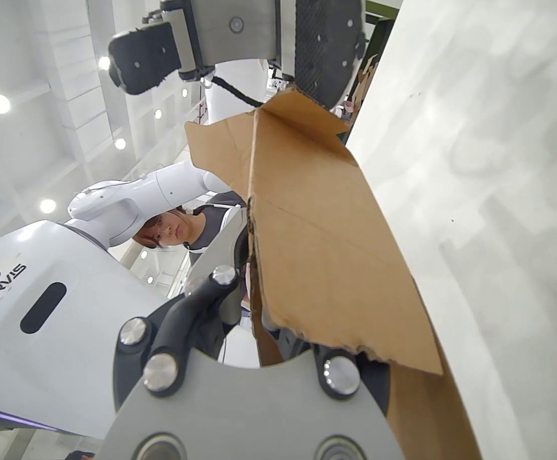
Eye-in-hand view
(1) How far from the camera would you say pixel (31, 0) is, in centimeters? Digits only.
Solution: 248.2
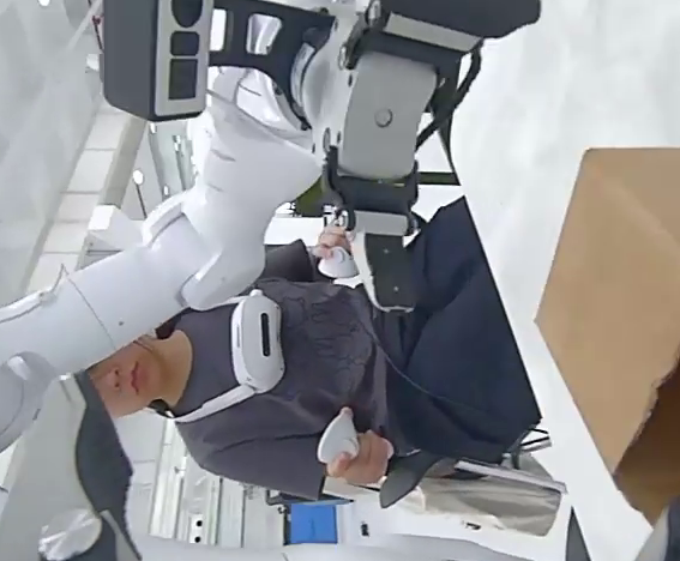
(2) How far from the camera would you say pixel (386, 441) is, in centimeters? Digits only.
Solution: 94.9
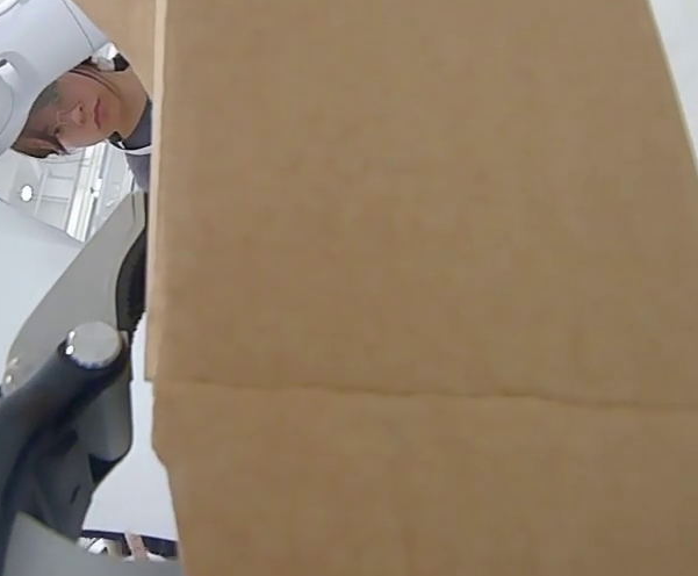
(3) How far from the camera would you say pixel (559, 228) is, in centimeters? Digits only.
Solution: 7.8
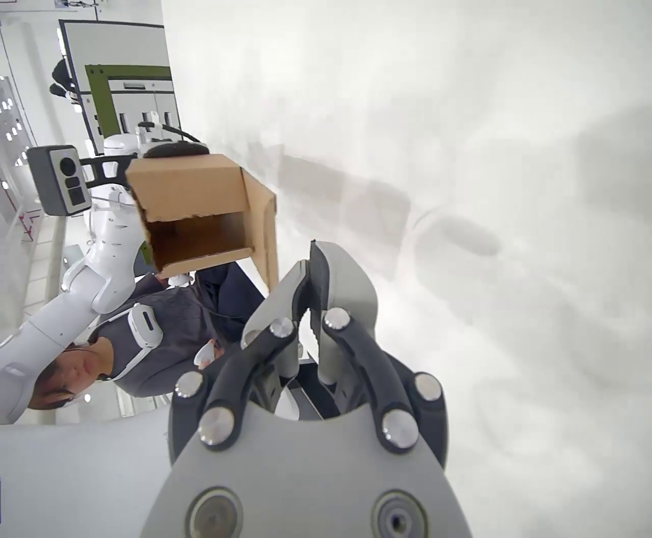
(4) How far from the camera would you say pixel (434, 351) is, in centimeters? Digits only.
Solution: 19.7
